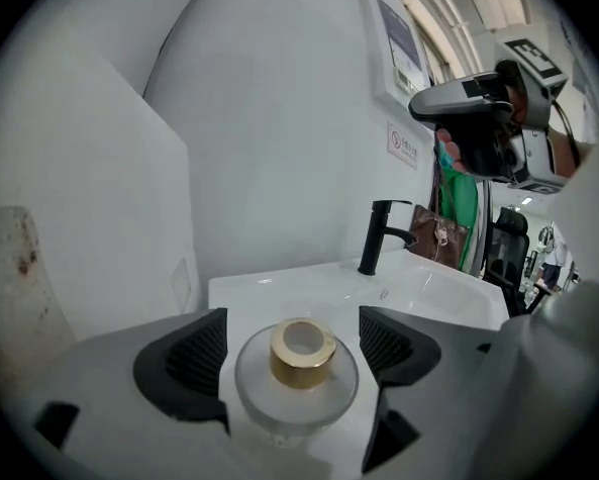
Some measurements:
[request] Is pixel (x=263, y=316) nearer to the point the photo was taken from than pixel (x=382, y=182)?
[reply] yes
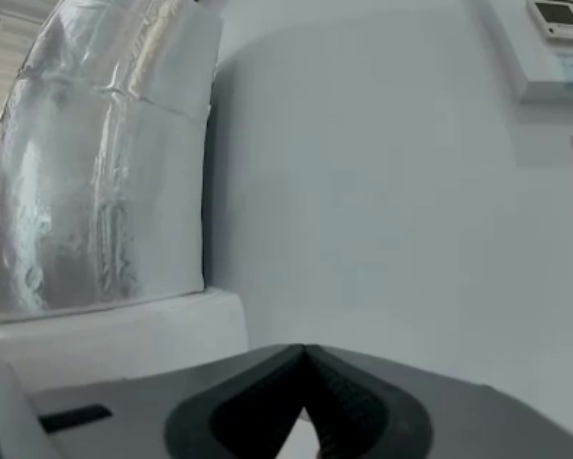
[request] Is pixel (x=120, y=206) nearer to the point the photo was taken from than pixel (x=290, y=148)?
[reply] yes
